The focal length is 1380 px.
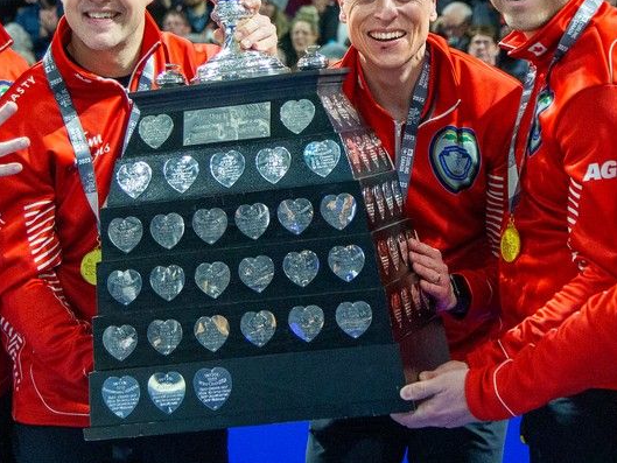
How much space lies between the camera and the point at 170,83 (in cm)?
296

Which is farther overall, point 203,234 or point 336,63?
point 336,63

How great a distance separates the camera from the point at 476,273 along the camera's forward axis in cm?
335

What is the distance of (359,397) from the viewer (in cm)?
284

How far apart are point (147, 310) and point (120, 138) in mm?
513

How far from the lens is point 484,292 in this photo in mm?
3331

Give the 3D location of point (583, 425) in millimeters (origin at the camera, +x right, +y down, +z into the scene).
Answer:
(598, 421, 2996)

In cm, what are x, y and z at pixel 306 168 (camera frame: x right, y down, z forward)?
(0, -13, 286)

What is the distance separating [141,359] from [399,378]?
1.77ft

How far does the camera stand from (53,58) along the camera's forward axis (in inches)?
127

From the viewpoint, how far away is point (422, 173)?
3.38 meters

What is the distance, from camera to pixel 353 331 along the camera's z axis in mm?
2856

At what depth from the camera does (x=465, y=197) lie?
11.2 ft

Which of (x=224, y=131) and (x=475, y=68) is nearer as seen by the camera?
(x=224, y=131)

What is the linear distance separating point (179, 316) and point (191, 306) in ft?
0.11

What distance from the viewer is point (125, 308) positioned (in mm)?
2905

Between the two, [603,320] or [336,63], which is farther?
[336,63]

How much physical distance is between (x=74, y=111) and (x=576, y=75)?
3.73 feet

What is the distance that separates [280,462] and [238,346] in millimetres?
2435

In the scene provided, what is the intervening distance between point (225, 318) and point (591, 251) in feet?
2.58

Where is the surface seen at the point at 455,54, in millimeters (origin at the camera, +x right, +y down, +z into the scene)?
(378, -456, 3545)
